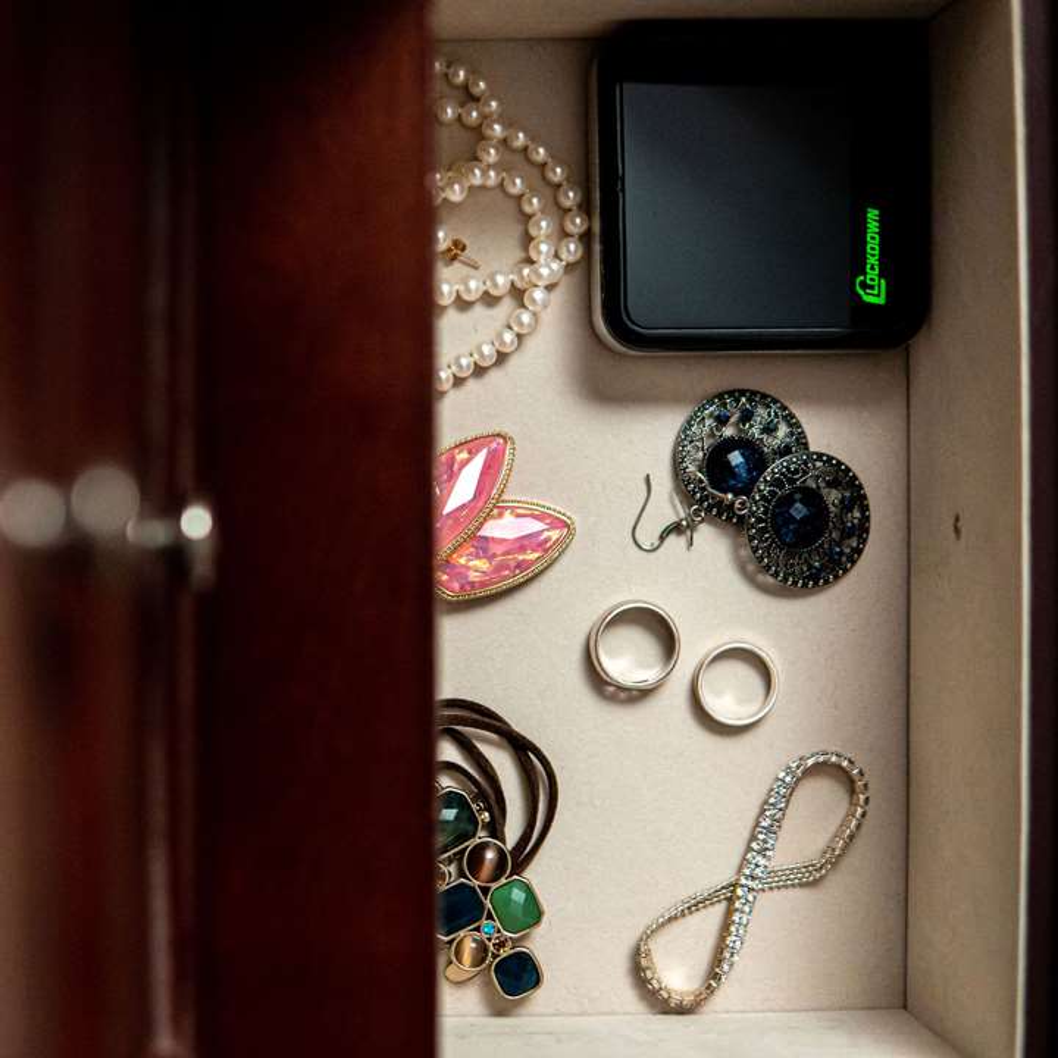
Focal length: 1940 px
Depth-wise, of pixel (318, 747) and the black electronic device, the nearer is pixel (318, 747).
The distance from the camera to pixel (1048, 416) is 14.9 inches.
Seen from the camera, the silver ring at (601, 657) lies at a depth of 18.6 inches.
